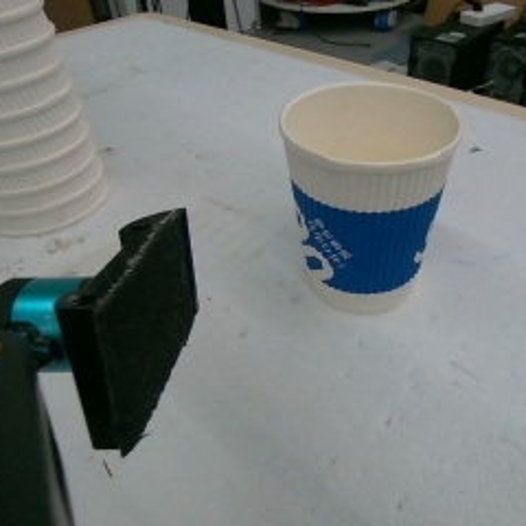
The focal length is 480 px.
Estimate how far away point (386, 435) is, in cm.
19.1
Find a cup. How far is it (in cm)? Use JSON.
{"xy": [369, 132], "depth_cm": 24.2}
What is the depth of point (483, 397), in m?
0.203
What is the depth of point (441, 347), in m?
0.224
